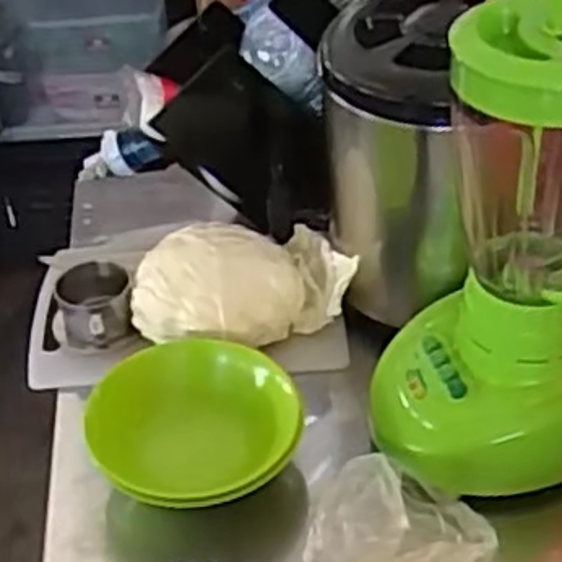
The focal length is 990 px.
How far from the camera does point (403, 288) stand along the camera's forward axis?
97.9 centimetres

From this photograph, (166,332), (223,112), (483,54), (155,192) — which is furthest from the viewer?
(155,192)

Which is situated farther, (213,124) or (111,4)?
(111,4)

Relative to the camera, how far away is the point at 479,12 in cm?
67.9

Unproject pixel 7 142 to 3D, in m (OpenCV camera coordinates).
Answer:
(-0.587, -0.298, 2.144)

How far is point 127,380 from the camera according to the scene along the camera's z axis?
0.836m

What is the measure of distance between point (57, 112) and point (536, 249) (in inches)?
60.86

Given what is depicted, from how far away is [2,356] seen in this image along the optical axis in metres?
2.123

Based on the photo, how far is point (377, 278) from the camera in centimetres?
94.5

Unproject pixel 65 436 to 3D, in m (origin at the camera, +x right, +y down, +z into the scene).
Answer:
(-0.188, 0.136, 0.876)

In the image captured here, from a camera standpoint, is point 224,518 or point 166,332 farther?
point 166,332

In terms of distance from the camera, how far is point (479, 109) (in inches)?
25.42

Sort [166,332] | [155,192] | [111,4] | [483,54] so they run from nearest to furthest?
[483,54] → [166,332] → [155,192] → [111,4]

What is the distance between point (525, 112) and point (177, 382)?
37.3 cm

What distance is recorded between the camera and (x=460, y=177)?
839mm

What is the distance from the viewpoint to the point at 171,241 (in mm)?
962

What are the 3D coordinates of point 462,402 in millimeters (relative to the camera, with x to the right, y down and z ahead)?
(144, 96, 791)

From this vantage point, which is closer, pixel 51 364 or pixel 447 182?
pixel 447 182

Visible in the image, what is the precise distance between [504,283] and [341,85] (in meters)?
0.217

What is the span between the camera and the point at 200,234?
0.966m

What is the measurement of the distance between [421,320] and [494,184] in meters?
0.135

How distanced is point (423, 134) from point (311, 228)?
19.9 cm

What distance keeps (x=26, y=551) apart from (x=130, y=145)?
0.738 m
